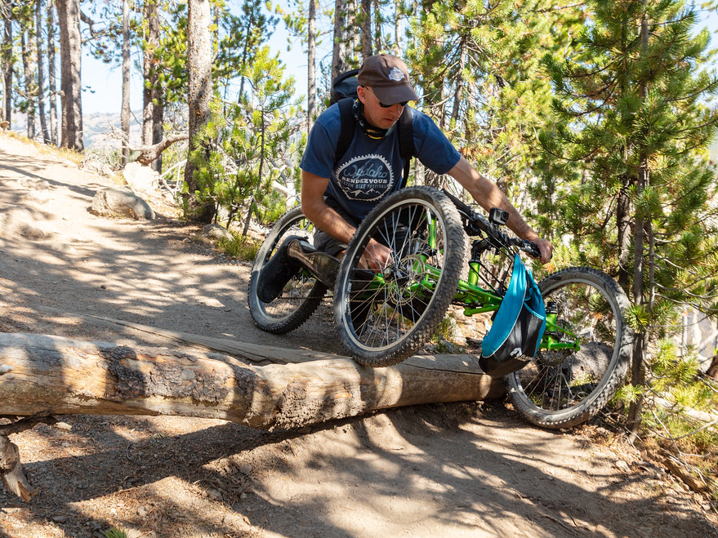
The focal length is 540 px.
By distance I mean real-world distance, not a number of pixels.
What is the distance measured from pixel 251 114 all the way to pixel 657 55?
206 inches

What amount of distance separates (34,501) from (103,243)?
17.9 feet

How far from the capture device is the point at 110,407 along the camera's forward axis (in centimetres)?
215

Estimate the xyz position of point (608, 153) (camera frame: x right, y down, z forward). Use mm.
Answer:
(1724, -800, 3696)

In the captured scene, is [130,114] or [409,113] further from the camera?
[130,114]

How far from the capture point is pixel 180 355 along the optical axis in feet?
7.88

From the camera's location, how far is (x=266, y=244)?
5094mm

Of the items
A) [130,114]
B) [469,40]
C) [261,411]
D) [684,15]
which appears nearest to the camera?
[261,411]

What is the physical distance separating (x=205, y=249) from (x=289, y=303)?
114 inches

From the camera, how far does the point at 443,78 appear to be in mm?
7469

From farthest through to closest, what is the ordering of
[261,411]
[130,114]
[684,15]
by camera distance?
[130,114] → [684,15] → [261,411]

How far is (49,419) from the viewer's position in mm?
2089

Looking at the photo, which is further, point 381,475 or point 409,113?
point 409,113

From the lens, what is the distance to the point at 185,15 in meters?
19.0

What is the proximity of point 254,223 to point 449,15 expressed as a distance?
461 centimetres

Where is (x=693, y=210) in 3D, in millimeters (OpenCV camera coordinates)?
(2075, -364, 3308)

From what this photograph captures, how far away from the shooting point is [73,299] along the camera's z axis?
4993 millimetres

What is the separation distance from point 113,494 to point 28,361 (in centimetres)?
86

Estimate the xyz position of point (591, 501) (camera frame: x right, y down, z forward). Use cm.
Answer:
(130, 130, 300)

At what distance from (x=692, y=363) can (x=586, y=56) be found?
2.46m

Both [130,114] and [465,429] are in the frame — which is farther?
[130,114]

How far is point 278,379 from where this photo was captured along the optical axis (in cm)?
272

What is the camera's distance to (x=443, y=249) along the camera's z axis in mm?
3131
